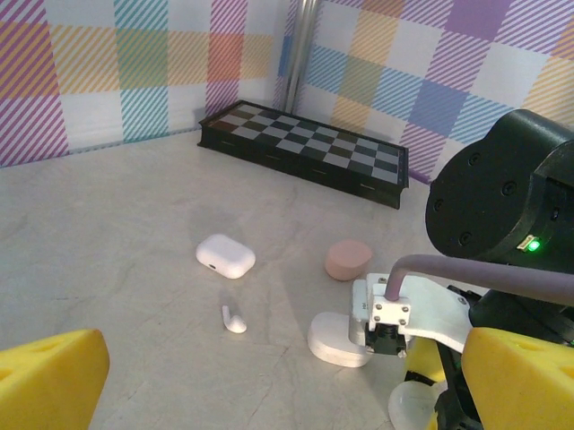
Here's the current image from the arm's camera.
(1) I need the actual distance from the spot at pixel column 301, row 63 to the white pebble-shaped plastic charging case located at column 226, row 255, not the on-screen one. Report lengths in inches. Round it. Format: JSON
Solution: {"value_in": 24}
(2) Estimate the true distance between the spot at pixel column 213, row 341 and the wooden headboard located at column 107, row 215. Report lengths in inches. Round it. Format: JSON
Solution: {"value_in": null}
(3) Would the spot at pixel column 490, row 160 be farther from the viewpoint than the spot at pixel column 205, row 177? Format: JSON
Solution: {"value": false}
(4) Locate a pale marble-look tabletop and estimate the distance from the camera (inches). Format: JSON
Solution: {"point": [108, 233], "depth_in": 15}
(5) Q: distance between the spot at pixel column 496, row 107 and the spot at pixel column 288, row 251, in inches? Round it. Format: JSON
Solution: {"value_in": 19}
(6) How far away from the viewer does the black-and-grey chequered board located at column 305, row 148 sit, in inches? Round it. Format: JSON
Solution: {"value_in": 23}
